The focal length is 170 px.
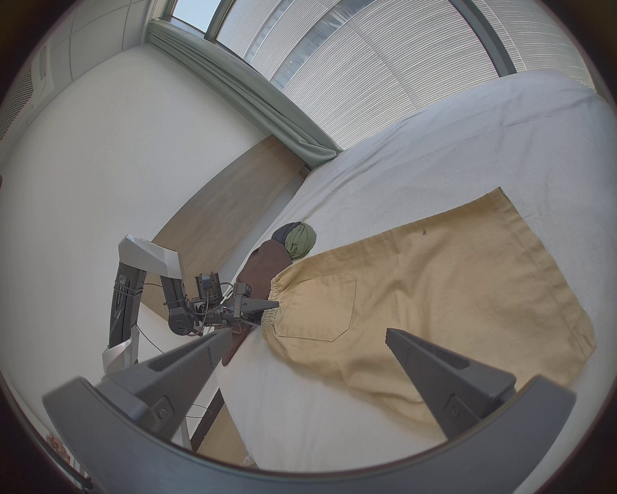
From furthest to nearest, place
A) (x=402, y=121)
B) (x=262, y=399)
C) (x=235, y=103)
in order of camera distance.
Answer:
1. (x=235, y=103)
2. (x=402, y=121)
3. (x=262, y=399)

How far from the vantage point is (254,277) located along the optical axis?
518 mm

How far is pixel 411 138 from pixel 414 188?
35.8cm

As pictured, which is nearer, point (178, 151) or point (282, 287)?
point (282, 287)

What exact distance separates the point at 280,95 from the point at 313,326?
4.559 feet

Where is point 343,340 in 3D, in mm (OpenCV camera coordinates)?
(48, 123, 204)

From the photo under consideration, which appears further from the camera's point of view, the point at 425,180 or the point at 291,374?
the point at 425,180

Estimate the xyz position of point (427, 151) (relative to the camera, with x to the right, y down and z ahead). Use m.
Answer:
(0.337, -0.272, 0.368)

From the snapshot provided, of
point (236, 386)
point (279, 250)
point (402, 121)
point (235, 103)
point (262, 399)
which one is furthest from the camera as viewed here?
point (235, 103)

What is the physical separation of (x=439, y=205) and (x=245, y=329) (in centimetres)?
53.0

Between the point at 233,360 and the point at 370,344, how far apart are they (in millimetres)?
396

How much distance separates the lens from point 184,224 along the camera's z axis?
804mm

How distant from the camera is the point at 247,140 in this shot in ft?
3.714

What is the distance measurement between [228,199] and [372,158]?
0.841 meters

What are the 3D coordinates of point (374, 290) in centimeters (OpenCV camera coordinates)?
(9.8, 6.3, 23.1)

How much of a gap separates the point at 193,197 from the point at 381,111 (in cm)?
130.6

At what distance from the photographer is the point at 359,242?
0.286 meters

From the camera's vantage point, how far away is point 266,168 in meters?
1.149

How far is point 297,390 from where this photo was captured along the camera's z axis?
210 millimetres

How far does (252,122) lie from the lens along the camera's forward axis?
3.801ft

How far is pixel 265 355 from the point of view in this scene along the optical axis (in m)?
0.314

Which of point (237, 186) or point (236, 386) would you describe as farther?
point (237, 186)

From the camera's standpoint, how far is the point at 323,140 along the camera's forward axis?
112.4 centimetres
